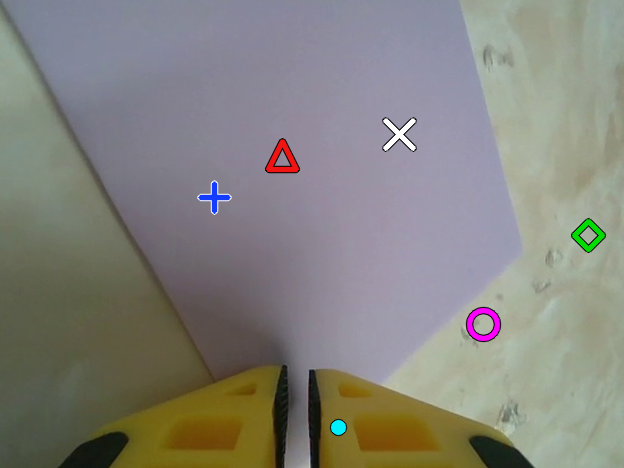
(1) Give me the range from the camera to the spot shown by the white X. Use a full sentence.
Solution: The spot shown by the white X has a depth from the camera of 0.108 m.
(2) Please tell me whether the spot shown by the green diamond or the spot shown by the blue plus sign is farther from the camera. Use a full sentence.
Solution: Between the spot shown by the green diamond and the spot shown by the blue plus sign, the more distant from the lens is the spot shown by the green diamond.
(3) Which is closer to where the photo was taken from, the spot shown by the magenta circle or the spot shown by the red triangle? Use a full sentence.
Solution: For the spot shown by the magenta circle versus the spot shown by the red triangle, closer to the camera is the spot shown by the red triangle.
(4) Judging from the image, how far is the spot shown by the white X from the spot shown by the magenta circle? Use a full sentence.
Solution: A straight line from the spot shown by the white X to the spot shown by the magenta circle would be 0.066 m long.
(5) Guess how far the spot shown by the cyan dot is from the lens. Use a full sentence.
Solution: The distance from the camera to the spot shown by the cyan dot is 0.067 m.
